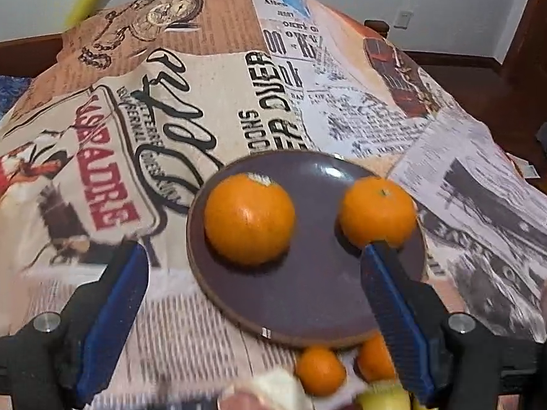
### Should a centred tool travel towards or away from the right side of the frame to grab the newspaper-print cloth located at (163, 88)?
away from

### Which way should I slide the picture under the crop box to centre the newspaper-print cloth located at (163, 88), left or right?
right

